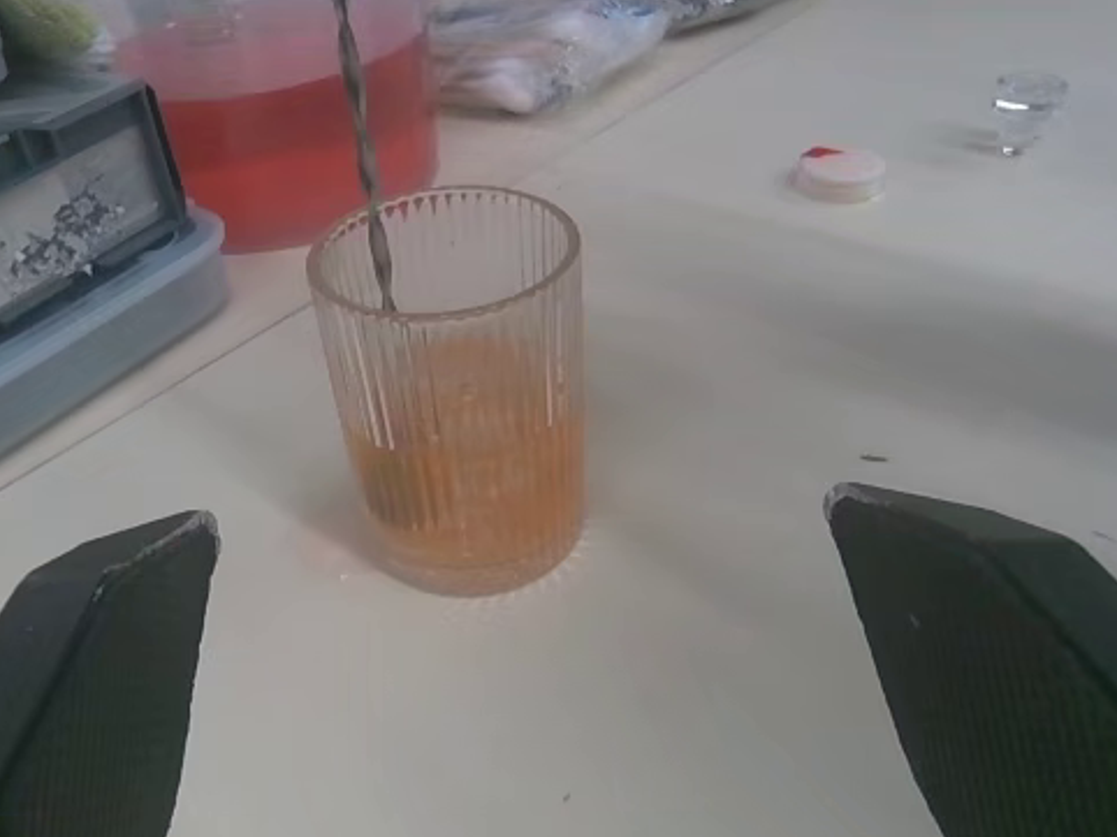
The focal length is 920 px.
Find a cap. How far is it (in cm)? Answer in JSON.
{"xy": [835, 170], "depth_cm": 40.7}
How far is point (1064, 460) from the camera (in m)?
0.27
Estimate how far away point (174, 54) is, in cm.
37.9
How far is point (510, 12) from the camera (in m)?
0.53
